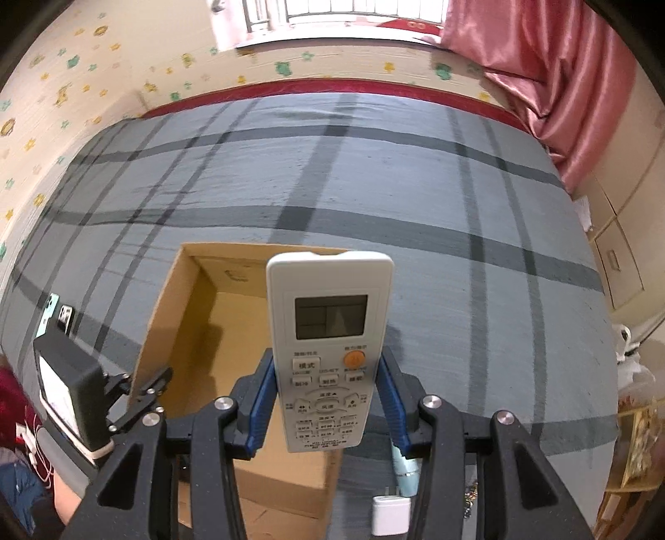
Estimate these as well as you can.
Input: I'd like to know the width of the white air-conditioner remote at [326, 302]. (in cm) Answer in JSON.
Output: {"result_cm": 4.5}
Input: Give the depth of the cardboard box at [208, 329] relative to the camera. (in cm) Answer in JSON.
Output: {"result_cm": 33.3}
